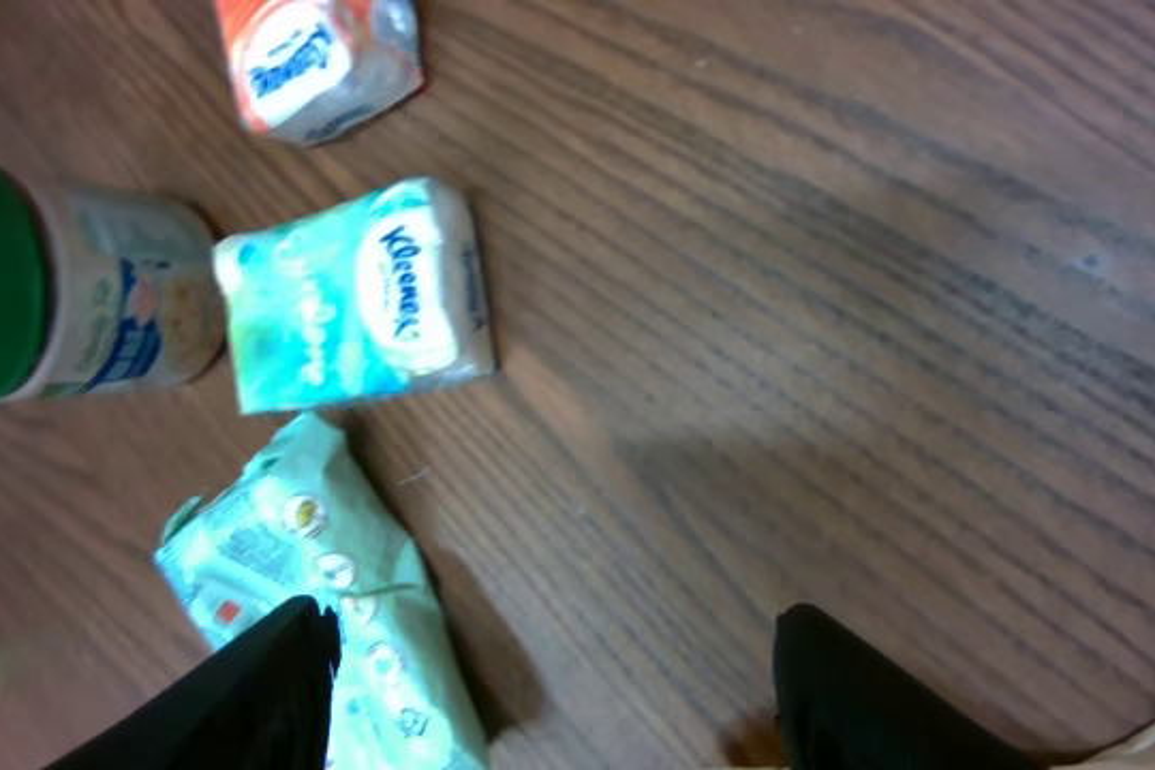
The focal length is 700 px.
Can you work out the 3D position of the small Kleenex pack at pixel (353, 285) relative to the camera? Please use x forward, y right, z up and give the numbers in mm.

[182, -56, 25]

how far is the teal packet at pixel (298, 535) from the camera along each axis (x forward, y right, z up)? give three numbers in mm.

[192, -75, -43]

